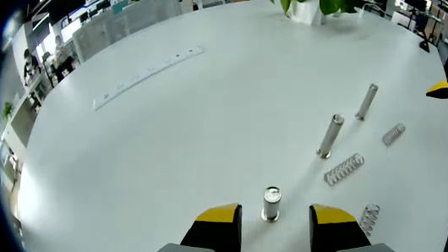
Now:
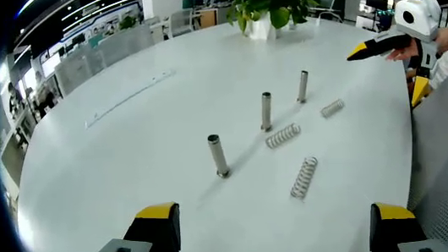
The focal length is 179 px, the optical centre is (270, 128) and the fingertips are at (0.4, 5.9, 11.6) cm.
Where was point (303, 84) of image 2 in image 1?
[367, 101]
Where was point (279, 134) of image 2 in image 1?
[340, 167]
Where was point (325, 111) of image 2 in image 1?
[386, 138]
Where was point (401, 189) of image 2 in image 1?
[441, 245]
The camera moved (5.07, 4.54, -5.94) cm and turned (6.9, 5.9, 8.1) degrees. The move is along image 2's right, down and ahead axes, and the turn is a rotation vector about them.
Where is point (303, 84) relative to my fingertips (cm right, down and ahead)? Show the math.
In image 1: (367, 101)
Lens distortion: too large to triangulate
Depth ≈ 29.0 cm
Right of the camera ≈ 5.4 cm
Down from the camera ≈ -7.3 cm
Offset = (right, down, depth) − fingertips = (5.4, -7.3, 29.0) − (0.4, 5.9, 11.6) = (5.0, -13.2, 17.4) cm
If I closed now, would that point be between the fingertips? no
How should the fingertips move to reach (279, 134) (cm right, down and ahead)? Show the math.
In image 1: (340, 167)
Lens distortion: too large to triangulate
Depth ≈ 24.0 cm
Right of the camera = (x − centre x) × depth ÷ focal length = (279 − 270) × 24.0 ÷ 179 = 1.2 cm
Down from the camera = (y − centre y) × depth ÷ focal length = (134 − 128) × 24.0 ÷ 179 = 0.8 cm
Offset = (right, down, depth) − fingertips = (1.2, 0.8, 24.0) − (0.4, 5.9, 11.6) = (0.8, -5.1, 12.4) cm
If I closed now, would that point be between the fingertips? no
